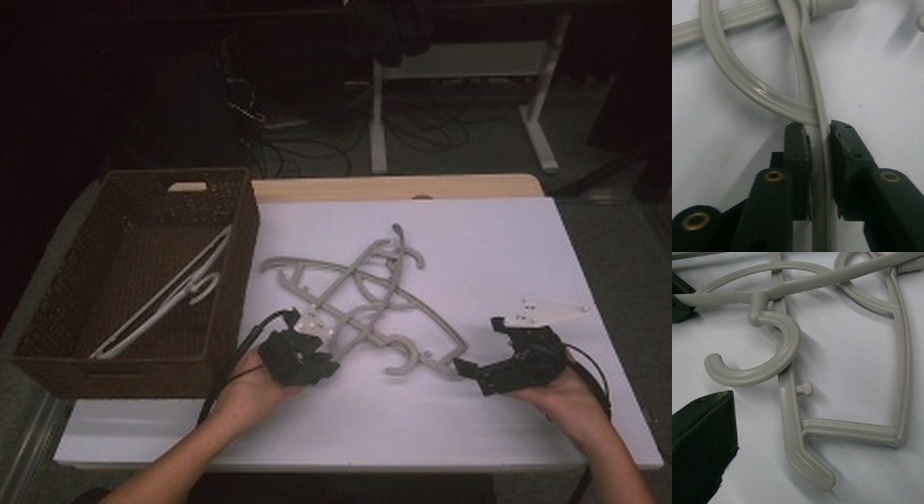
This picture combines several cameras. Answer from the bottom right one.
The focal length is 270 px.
* **extra depth of point (872, 284) over point (896, 326) (mm):** 39
* **depth reading for point (770, 278) (mm):** 263
* **dist point (805, 418) to point (831, 452) (mm):** 28
